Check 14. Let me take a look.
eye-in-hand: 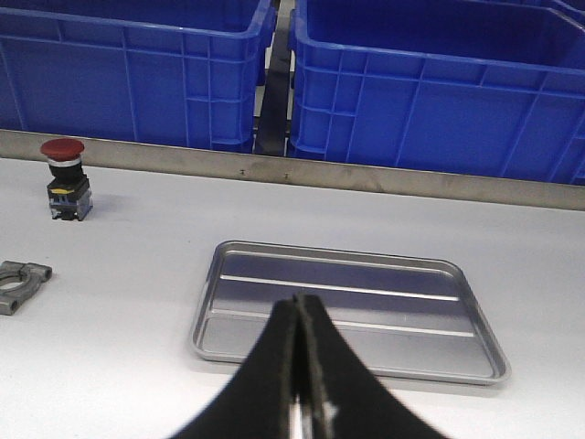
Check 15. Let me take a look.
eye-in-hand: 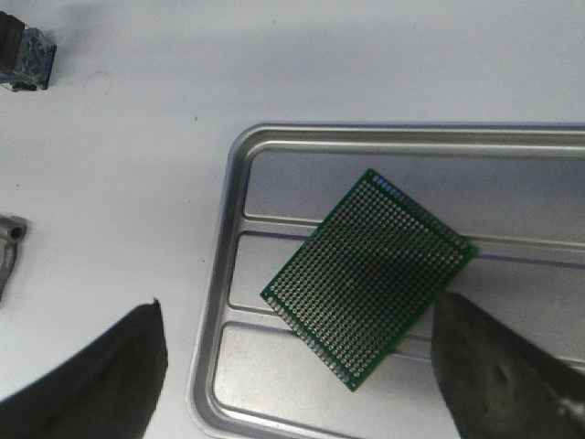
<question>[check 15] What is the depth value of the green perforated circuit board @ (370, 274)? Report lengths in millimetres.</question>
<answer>Approx. 204mm</answer>
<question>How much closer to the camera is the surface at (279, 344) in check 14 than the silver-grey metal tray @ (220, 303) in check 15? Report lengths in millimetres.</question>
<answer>133mm</answer>
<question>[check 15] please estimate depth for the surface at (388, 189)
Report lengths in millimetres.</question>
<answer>Approx. 211mm</answer>
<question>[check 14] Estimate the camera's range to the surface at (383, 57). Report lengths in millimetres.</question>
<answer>Approx. 494mm</answer>
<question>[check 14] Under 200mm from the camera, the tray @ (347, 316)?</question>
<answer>No</answer>
